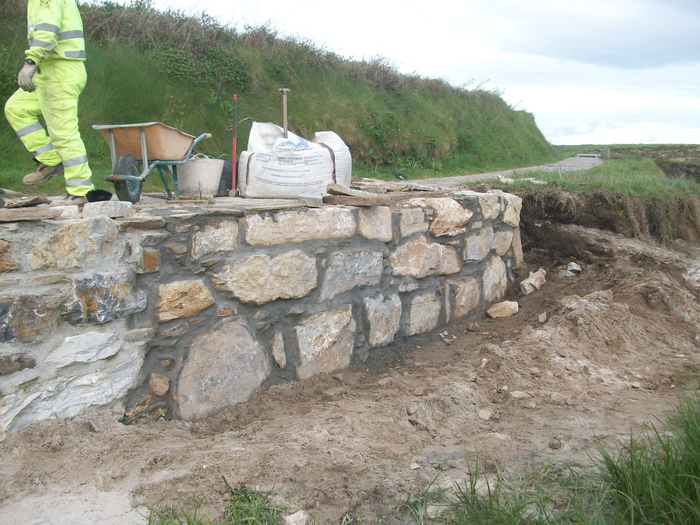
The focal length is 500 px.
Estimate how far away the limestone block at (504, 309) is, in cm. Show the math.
Endpoints: (486, 312), (518, 307)
Real size ≈ 26.3 cm
Apparent size = √((518 − 486)² + (312 − 307)²) = 32 px
Distance from the camera = focal length × real size ÷ apparent size = 500 × 26.3 ÷ 32 = 410.9 cm
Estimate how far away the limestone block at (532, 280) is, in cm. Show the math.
Endpoints: (544, 270), (522, 292)
Real size ≈ 27.1 cm
Apparent size = √((544 − 522)² + (292 − 270)²) = 31 px
Distance from the camera = focal length × real size ÷ apparent size = 500 × 27.1 ÷ 31 = 437.1 cm
